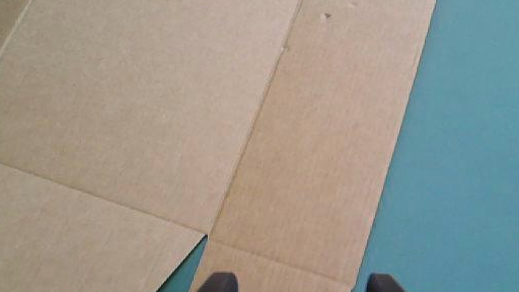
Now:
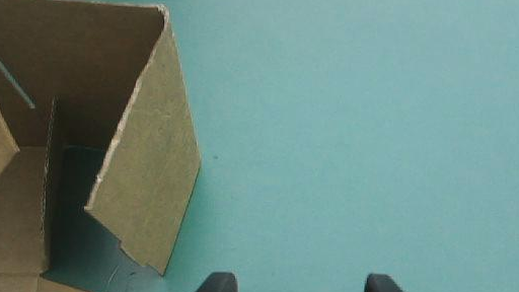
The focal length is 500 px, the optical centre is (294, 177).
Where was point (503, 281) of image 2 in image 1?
out of view
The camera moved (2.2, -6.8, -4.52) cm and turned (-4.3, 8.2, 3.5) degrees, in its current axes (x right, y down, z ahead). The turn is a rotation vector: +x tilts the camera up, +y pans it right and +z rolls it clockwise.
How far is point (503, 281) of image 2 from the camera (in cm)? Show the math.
Same point in image 1: out of view, so can't triangulate
Depth by eye ≈ 39.8 cm
